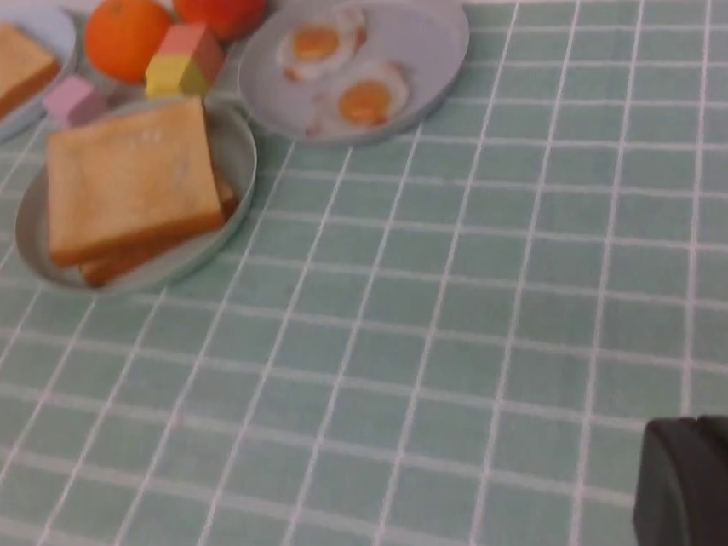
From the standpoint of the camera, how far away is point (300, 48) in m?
0.644

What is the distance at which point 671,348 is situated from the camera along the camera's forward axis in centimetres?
41.9

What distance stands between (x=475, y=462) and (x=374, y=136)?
0.259m

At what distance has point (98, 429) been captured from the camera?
1.577ft

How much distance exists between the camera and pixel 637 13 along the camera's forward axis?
0.590m

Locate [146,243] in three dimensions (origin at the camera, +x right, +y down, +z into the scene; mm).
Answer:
(-150, -20, 539)

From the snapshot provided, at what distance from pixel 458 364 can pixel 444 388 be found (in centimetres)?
1.7

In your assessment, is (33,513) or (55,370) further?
(55,370)

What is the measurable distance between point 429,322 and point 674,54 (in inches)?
10.83

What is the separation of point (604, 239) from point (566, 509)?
17.4 cm

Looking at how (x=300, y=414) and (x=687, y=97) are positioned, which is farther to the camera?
(x=687, y=97)

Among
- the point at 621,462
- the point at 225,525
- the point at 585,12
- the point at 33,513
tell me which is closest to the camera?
the point at 621,462

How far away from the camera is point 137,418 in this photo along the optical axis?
47.9 centimetres

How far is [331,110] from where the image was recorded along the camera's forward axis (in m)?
0.593

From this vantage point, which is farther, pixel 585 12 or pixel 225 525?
pixel 585 12

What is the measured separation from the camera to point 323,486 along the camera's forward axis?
16.54 inches

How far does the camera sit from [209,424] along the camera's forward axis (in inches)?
18.24

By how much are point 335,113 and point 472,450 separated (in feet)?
0.954

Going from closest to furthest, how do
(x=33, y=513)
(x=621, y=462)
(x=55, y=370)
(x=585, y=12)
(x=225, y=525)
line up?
(x=621, y=462) → (x=225, y=525) → (x=33, y=513) → (x=55, y=370) → (x=585, y=12)

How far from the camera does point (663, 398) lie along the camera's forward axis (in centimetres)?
40.3

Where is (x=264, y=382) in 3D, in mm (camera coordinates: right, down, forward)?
(-61, 67, 471)

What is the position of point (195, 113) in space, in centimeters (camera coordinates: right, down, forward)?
(-12.3, -11.6, 57.1)

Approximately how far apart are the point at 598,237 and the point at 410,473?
7.39 inches
